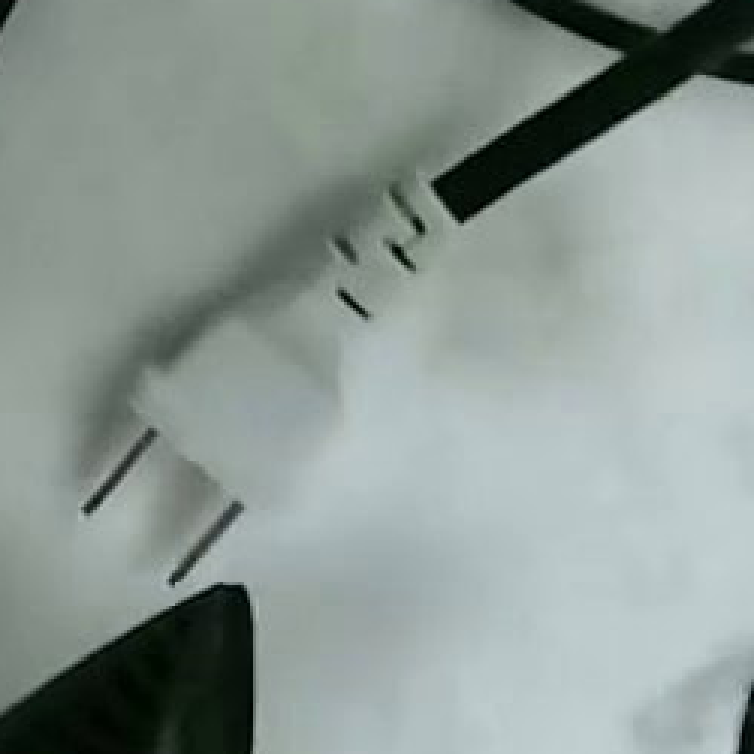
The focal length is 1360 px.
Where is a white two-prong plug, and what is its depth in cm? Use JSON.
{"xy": [248, 402], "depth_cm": 15.4}
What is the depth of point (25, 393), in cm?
15.6
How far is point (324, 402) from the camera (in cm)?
15.4
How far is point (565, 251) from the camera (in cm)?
14.8
